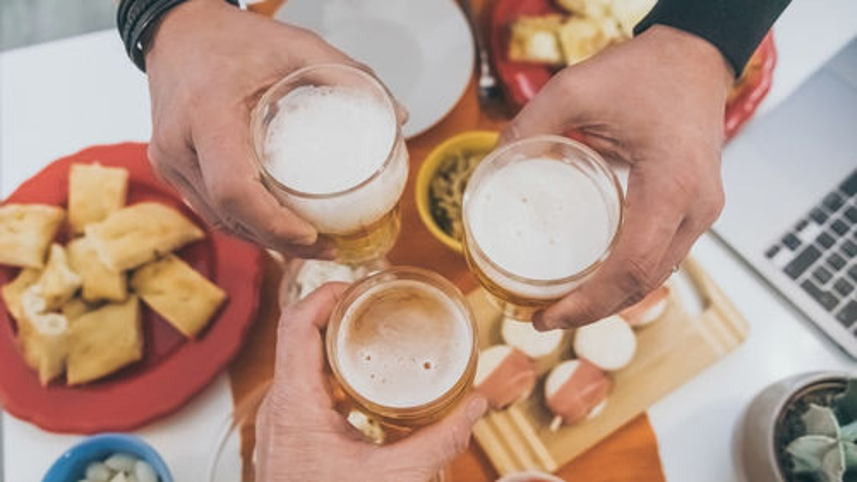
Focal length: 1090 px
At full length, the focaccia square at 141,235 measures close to 75 millimetres.
